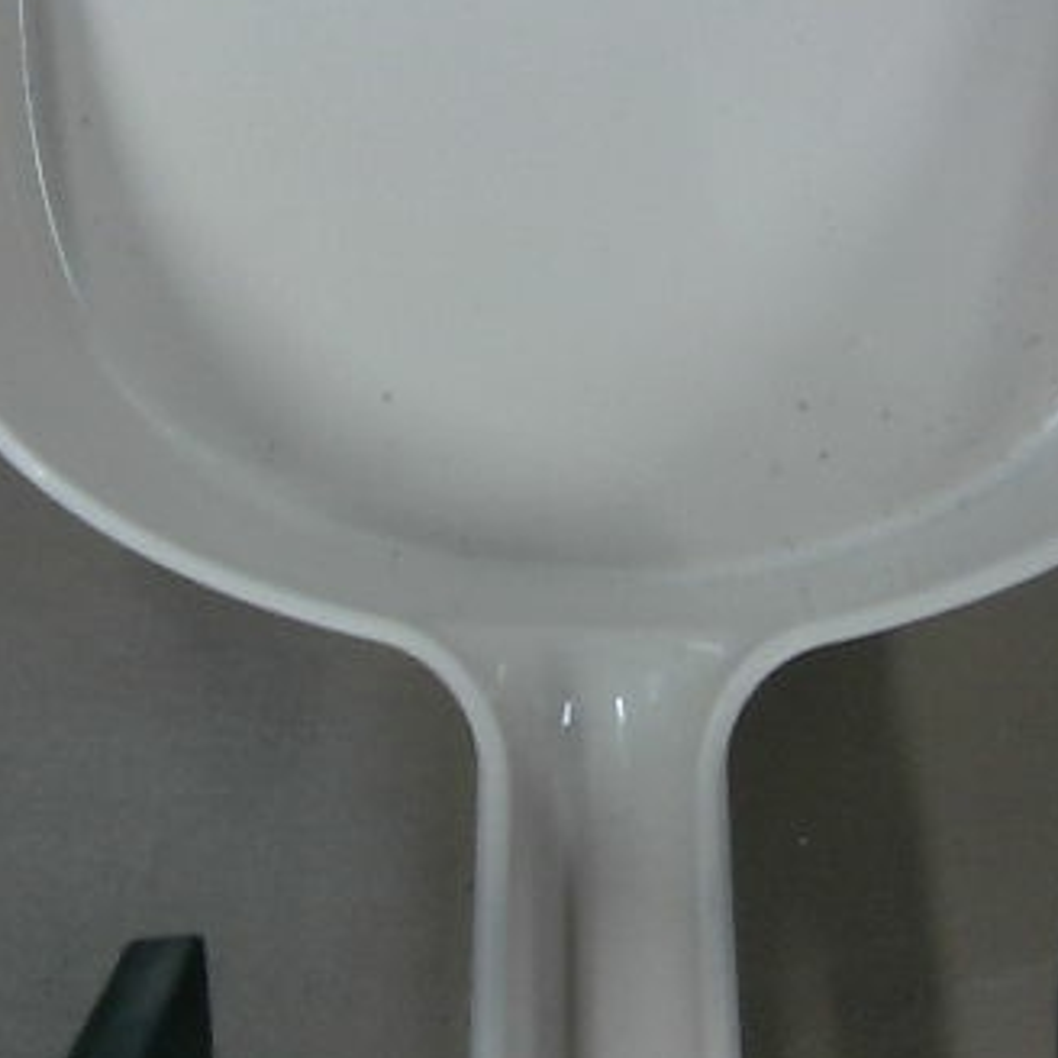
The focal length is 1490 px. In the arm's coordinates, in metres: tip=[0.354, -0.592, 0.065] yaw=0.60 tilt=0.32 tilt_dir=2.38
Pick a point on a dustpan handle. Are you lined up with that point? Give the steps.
Dustpan handle: at (588, 949)
Where the gripper would land: (627, 943)
Error right in the image ≈ -0.006 m
Error up in the image ≈ -0.001 m
Image right, in the arm's axes = (cos(yaw), sin(yaw)) = (cos(0.60), sin(0.60)) = (0.825, 0.565)
Image up, in the arm's axes = (-sin(yaw), cos(yaw)) = (-0.565, 0.825)
Move = error right × image right + error up × image up = -0.006 × (0.825, 0.565) + (-0.001) × (-0.565, 0.825) = (-0.004, -0.004) m
Goal = tip + move = (0.354, -0.592) + (-0.004, -0.004) = (0.350, -0.596) m
Length of the move = √((-0.004)² + (-0.004)²) = 0.006 m
Lined up (within 0.02 m)? 0.006 < 0.02, so yes
